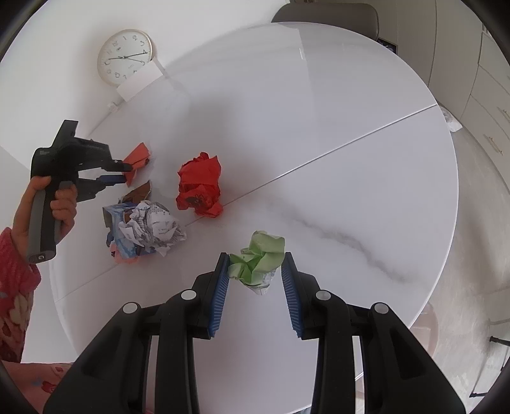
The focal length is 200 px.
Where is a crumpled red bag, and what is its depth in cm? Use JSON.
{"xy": [200, 184], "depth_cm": 19.2}
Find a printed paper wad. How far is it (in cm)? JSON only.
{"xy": [153, 228], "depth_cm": 18.4}
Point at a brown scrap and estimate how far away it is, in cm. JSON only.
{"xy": [140, 192], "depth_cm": 26.8}
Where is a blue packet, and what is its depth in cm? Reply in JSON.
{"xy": [119, 223], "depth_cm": 17.5}
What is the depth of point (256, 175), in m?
0.221
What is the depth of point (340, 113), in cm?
22.4
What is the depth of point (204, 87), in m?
0.371
